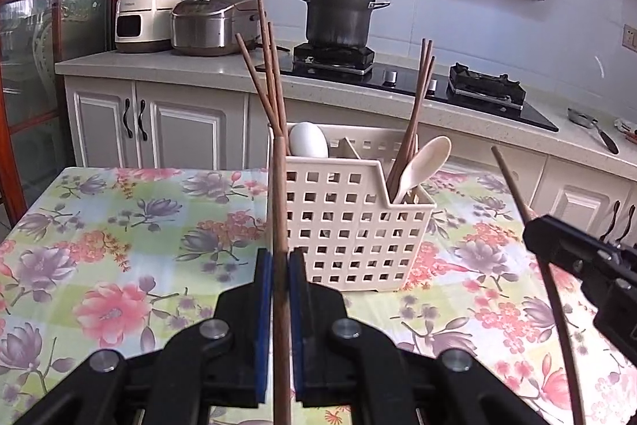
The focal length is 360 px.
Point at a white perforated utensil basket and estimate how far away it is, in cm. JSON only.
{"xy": [360, 242], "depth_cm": 30.8}
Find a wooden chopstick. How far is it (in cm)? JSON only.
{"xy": [553, 297], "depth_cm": 13.4}
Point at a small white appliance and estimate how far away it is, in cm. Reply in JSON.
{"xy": [142, 15], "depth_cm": 112.8}
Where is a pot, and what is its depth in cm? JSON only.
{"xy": [338, 15], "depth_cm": 91.4}
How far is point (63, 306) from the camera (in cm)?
28.2
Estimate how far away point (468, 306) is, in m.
0.32
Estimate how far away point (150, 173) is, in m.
0.55
